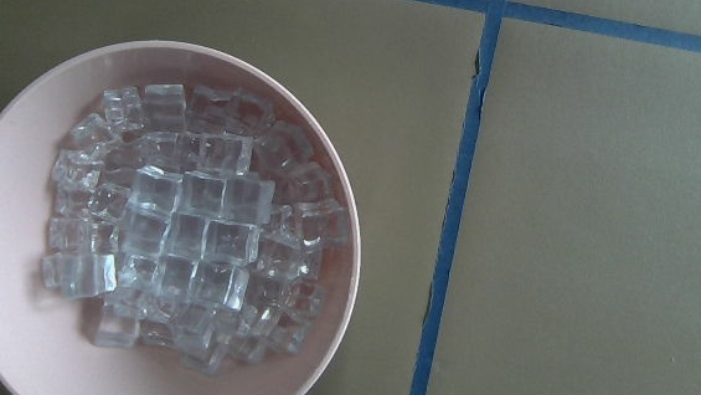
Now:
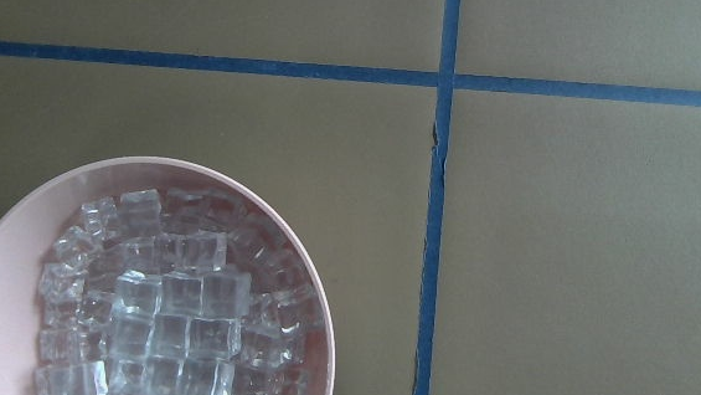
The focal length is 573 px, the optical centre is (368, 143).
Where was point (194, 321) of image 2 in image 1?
[212, 223]
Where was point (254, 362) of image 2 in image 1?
[270, 272]
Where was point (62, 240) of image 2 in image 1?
[80, 126]
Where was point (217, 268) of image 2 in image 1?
[240, 173]
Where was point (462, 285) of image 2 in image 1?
[486, 221]
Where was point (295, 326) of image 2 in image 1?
[316, 239]
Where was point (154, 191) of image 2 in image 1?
[180, 87]
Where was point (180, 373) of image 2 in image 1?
[193, 274]
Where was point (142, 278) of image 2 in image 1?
[161, 174]
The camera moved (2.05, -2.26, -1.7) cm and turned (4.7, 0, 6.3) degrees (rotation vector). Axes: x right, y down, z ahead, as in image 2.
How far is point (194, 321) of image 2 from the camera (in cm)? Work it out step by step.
Same point in image 1: (212, 223)
Lens distortion: small
Corrected for the turn = (212, 223) rotated by (-4.7, 0, -6.3) degrees = (222, 289)
Parallax in y = 289 - 321 = -32 px
Pixels from centre = 289 - 143 = 146 px
Depth = (focal length * move down - pixels from centre * move ahead) / parallax = (573 * (-2.26) - 146 * (-1.7)) / (-32) = (-1294.98 - (-248.2)) / (-32) = -1046.78 / (-32) = 32.7 cm
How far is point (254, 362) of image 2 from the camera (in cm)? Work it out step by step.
Same point in image 1: (270, 272)
Lens distortion: small
Corrected for the turn = (270, 272) rotated by (-4.7, 0, -6.3) degrees = (285, 333)
Parallax in x = 285 - 254 = 31 px
Pixels from centre = 285 - 368 = -83 px
Depth = (focal length * move right - pixels from centre * move ahead) / parallax = (573 * 2.05 - (-83) * (-1.7)) / 31 = (1174.65 - 141.1) / 31 = 1033.55 / 31 = 33.3 cm
